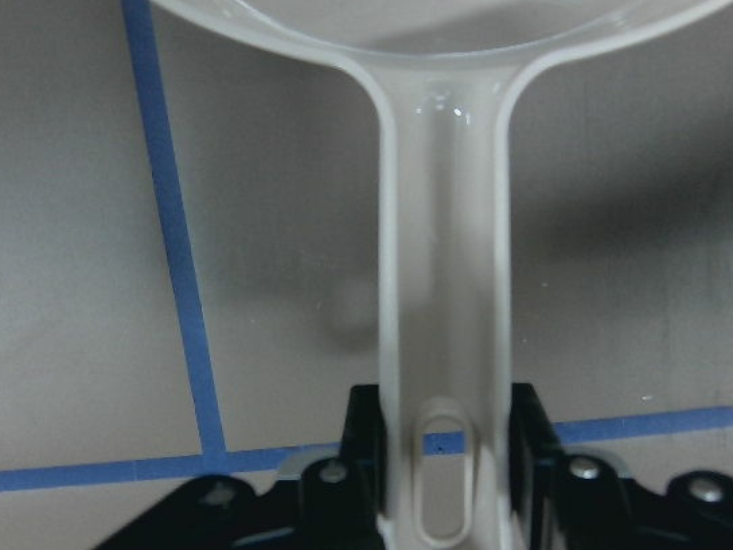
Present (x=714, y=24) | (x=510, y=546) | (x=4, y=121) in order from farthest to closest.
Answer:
1. (x=4, y=121)
2. (x=714, y=24)
3. (x=510, y=546)

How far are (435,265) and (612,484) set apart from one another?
7.2 centimetres

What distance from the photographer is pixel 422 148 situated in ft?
0.526

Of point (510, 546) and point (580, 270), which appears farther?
point (580, 270)

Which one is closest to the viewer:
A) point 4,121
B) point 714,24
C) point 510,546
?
point 510,546

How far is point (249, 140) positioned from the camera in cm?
23.7

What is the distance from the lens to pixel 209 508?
101 mm

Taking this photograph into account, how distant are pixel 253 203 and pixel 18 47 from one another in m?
0.101

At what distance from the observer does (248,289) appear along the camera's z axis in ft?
0.821

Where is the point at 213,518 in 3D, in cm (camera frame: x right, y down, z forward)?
(-2.4, 3.8, 9.9)

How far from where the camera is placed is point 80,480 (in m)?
0.272

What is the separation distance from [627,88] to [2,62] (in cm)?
23.0

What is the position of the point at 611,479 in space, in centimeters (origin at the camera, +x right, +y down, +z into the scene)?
(4.2, 3.5, 10.6)

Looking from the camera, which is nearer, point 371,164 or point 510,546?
point 510,546

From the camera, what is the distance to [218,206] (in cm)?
24.3

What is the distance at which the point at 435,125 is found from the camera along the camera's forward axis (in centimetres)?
16.0

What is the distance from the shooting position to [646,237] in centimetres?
23.8

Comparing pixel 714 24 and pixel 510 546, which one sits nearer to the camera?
pixel 510 546

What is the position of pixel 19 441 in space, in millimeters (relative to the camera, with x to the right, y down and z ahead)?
(-144, 69, 269)

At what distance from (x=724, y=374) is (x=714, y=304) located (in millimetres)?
30

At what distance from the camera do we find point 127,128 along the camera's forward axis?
0.238m

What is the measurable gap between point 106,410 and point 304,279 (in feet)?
0.328

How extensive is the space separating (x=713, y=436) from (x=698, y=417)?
11mm
